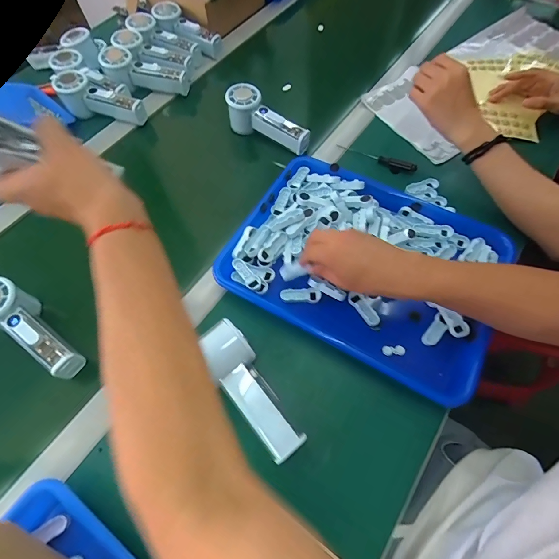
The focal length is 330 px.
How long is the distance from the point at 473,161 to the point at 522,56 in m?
0.406

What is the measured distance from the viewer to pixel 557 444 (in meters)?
1.034

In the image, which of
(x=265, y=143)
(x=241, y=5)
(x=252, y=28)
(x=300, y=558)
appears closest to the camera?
(x=300, y=558)

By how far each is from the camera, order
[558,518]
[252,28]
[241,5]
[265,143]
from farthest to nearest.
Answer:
[252,28], [241,5], [265,143], [558,518]

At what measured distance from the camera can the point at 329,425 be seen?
376mm

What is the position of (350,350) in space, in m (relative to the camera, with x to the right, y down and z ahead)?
(0.080, 0.080, 0.370)

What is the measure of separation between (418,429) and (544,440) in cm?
103.1

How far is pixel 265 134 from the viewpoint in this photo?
0.547 metres

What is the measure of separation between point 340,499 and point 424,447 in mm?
105

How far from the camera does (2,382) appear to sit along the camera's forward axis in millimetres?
739

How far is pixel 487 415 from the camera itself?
43.22 inches

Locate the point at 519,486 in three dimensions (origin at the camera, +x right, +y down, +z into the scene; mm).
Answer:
(259, 223, 353)

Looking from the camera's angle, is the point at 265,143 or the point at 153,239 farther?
the point at 265,143

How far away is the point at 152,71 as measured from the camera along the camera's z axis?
0.574 m

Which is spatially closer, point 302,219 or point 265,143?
point 302,219

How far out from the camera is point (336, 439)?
1.219 feet

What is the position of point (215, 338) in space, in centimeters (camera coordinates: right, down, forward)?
(-7.0, 6.4, 35.7)

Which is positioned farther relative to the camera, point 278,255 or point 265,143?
point 265,143

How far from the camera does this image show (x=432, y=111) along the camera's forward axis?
1.489ft

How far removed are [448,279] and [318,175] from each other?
0.261 m

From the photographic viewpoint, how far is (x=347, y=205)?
0.464 meters

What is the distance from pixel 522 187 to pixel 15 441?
111.0 cm

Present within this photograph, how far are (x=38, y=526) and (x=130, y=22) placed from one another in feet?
2.541
